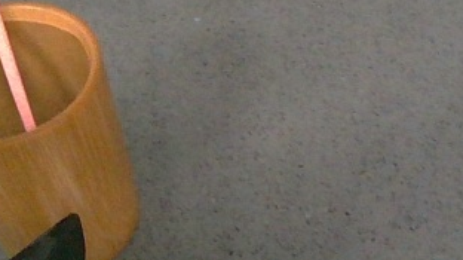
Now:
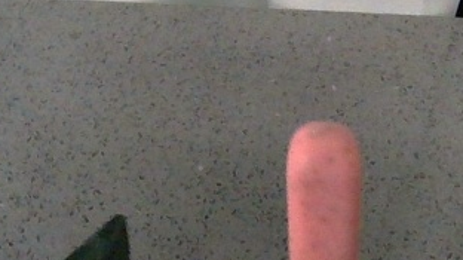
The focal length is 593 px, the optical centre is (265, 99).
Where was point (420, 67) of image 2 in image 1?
out of view
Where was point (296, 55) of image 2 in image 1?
out of view
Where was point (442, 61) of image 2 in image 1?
out of view
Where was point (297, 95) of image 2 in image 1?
out of view
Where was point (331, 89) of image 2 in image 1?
out of view
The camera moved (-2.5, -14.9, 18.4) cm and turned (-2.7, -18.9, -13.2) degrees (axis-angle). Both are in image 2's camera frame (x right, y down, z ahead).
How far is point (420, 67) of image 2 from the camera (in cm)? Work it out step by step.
Match in image 1: out of view, so can't triangulate
Estimated depth ≈ 32.3 cm
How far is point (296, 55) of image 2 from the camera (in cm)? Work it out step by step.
Match in image 1: out of view, so can't triangulate
Estimated depth ≈ 33.3 cm
